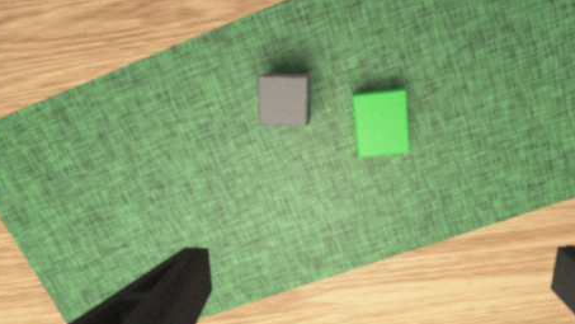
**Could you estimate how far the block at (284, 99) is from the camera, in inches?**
13.2 in

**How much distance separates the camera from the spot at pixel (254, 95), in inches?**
14.9 in

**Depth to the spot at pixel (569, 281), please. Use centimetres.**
9.2 cm

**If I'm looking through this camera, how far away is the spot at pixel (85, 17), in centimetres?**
38.3 cm

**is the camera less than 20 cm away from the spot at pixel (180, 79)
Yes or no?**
no

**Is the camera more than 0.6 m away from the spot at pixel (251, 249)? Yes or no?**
no

